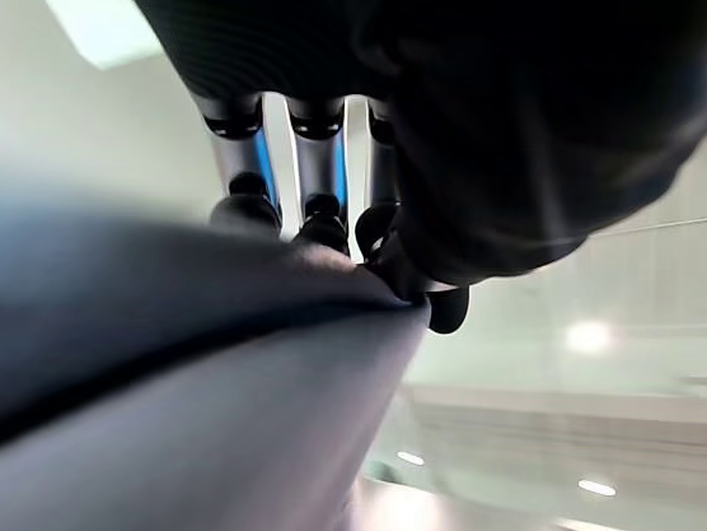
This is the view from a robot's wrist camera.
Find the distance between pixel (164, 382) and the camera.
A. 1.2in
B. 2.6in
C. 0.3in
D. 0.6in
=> B
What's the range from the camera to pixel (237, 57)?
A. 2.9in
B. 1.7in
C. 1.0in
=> A
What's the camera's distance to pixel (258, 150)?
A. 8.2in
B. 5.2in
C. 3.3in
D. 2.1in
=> B
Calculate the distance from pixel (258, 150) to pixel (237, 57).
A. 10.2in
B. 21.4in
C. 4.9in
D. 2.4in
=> D
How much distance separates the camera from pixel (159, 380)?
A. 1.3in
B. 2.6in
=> B
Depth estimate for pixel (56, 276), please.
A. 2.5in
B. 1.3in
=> A
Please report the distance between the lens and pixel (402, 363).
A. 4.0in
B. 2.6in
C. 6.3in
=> A
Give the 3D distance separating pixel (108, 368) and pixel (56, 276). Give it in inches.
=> 0.6in.
